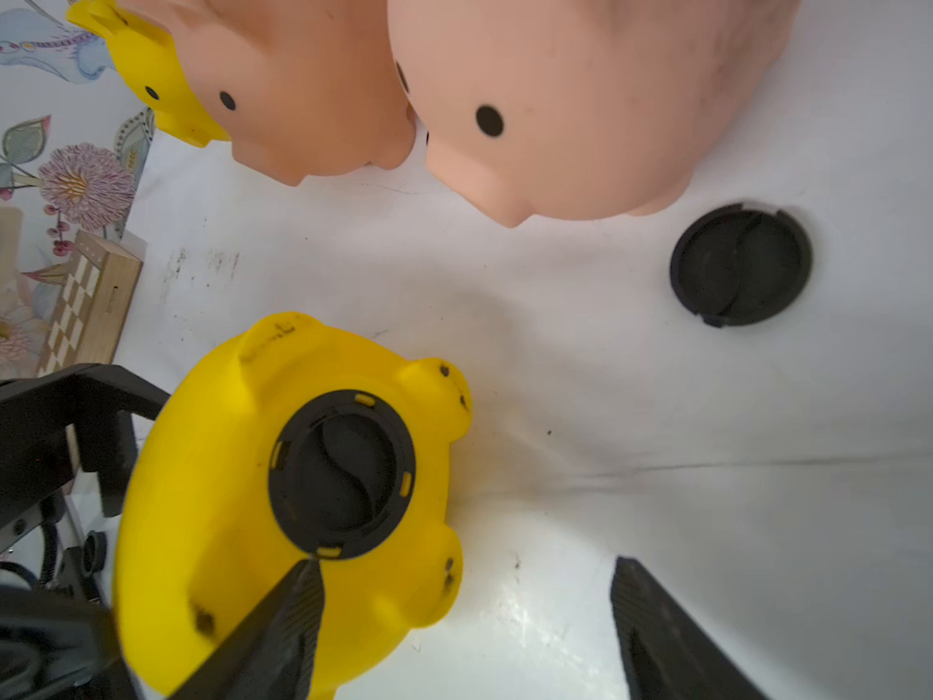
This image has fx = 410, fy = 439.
distance from camera to the black plug at [343, 470]: 5 inches.
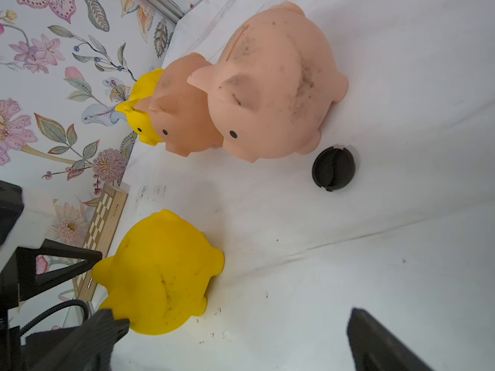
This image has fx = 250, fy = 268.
distance from camera to the black round plug at [332, 167]: 8 inches.
